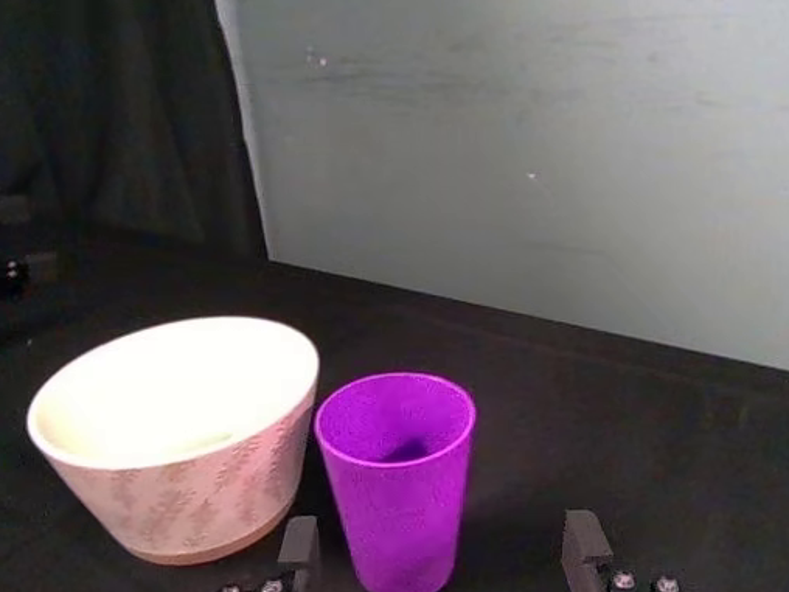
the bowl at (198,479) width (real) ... 11.4cm
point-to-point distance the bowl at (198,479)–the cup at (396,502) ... 8.0cm
